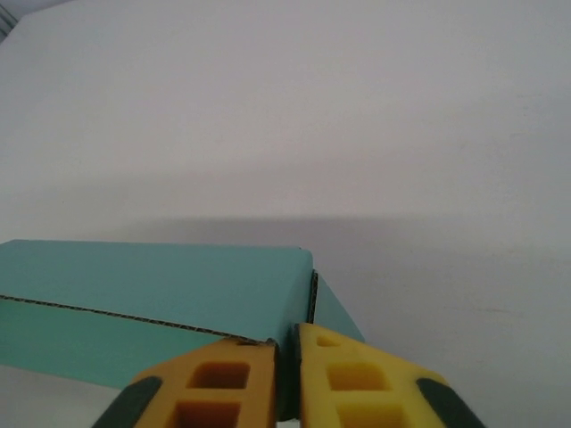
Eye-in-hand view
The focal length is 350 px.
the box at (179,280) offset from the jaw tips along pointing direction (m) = 0.020
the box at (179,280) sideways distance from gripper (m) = left: 0.035
